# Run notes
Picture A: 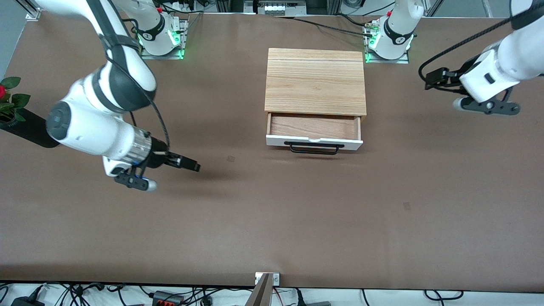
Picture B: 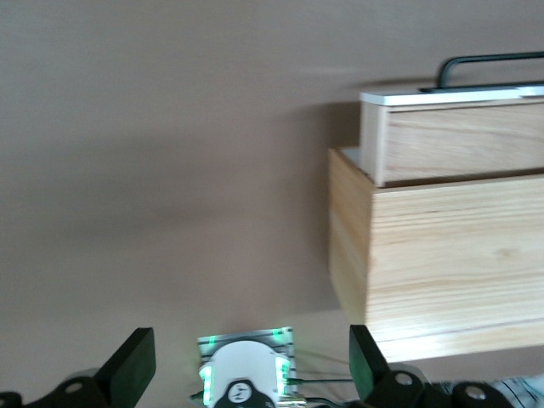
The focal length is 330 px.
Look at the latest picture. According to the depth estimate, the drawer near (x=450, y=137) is 37.9 cm from the camera.
